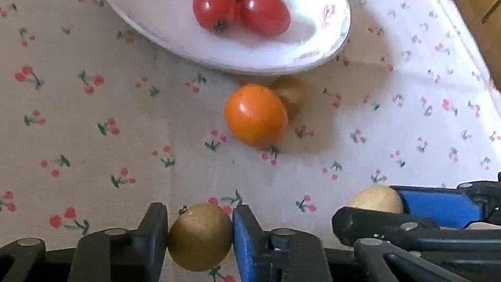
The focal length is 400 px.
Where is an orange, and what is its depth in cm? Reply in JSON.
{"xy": [255, 114], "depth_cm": 21.0}
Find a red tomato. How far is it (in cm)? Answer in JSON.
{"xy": [264, 12], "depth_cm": 25.5}
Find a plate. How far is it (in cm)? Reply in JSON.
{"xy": [154, 2], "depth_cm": 26.5}
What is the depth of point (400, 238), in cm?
13.6
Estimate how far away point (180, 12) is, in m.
0.267
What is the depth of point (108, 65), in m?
0.235
